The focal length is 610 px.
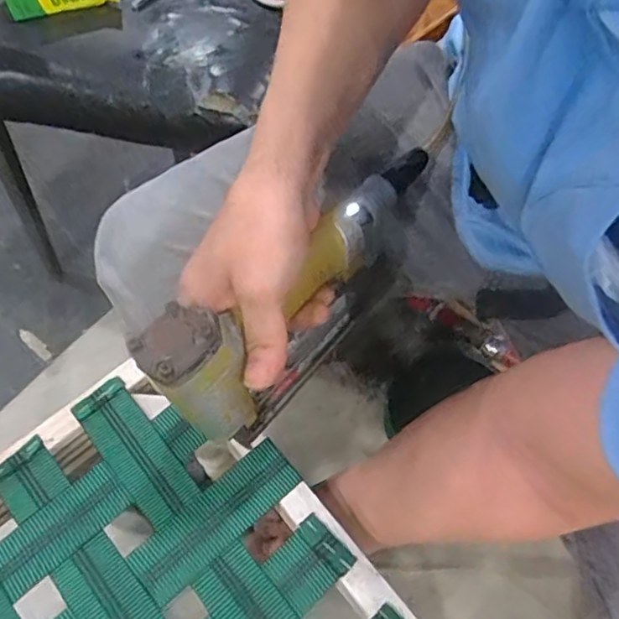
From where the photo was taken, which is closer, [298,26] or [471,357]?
[298,26]

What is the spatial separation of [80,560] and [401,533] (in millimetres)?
234

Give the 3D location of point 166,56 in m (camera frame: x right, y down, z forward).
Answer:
(-0.173, -0.307, 0.739)

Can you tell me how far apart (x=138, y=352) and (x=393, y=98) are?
0.949ft

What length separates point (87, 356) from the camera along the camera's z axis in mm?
1045

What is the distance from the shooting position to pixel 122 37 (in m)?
0.770

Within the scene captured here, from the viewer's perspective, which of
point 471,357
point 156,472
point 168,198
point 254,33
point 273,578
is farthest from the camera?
point 471,357

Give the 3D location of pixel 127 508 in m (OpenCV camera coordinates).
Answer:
(-0.138, 0.151, 0.462)

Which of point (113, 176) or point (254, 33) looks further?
point (113, 176)

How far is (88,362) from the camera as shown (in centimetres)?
104.0

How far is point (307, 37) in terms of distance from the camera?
359 mm

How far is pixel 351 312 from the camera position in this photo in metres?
0.473

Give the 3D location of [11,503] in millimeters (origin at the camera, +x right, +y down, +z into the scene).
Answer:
(-227, 148, 464)

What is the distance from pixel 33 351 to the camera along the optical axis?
1.072 m

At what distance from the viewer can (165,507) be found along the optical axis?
46.1 cm

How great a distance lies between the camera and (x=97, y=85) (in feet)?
2.456

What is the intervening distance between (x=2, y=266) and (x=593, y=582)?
113.8 cm

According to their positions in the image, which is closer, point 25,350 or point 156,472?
point 156,472

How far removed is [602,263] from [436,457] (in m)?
0.201

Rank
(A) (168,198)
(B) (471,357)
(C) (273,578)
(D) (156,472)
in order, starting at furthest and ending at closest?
(B) (471,357), (A) (168,198), (D) (156,472), (C) (273,578)

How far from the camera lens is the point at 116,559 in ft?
1.453

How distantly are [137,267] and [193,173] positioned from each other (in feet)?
0.309
